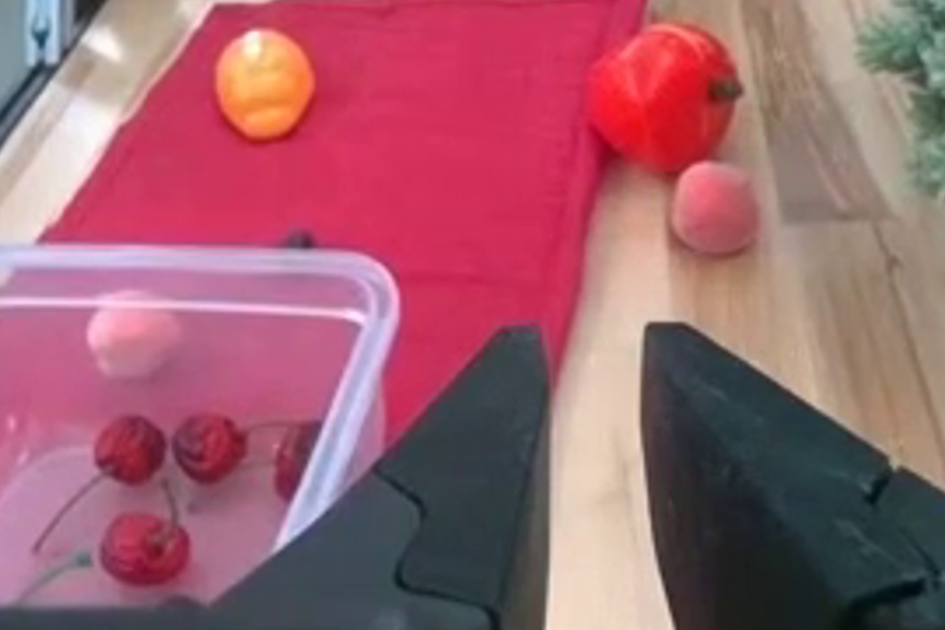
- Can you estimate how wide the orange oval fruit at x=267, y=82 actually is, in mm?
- 49 millimetres wide.
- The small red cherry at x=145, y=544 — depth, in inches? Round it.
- 13 inches, roughly.
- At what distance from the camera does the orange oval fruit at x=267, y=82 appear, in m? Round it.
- Depth: 0.52 metres.
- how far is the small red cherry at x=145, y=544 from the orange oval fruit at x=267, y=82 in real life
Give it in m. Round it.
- About 0.24 metres, straight-line.
